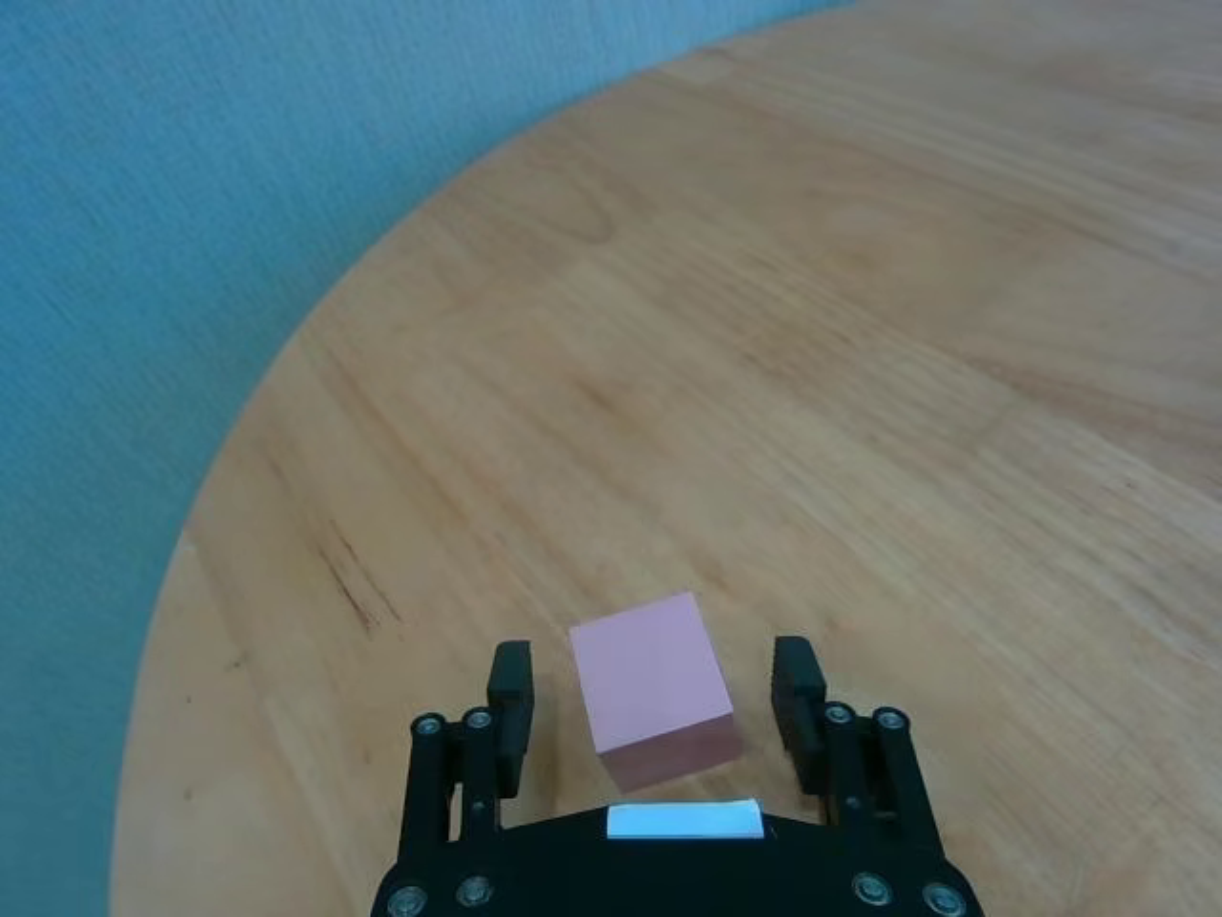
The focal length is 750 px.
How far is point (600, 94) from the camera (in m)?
0.40
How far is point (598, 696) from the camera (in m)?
0.16
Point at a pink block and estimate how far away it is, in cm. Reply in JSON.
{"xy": [655, 692], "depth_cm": 15.9}
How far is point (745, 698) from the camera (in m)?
0.18
